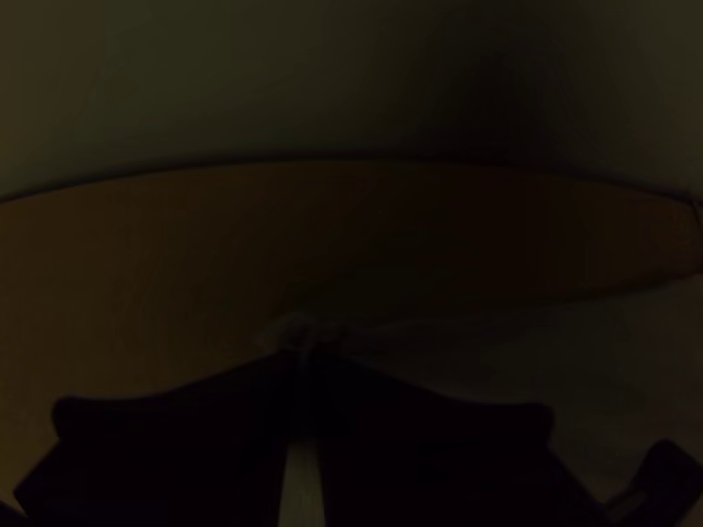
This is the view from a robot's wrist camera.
Prompt: Let me know the depth of point (376, 134). Round it.
Response: 17 centimetres.

Prompt: Compute the depth of point (25, 152) in camera coordinates. Round it.
Response: 12 centimetres.

Prompt: Depth to point (92, 76), please. Round it.
Response: 10 centimetres.

Prompt: Point (25, 152) from point (213, 202), distance? Round it.
Response: 14 centimetres.

Prompt: If you measured straight from point (148, 302) to point (169, 257) with a ruler, what would you get? Round it.
Response: 2 centimetres.

Prompt: what is distance of point (525, 224) to the camera
Round it.
Response: 15 centimetres.

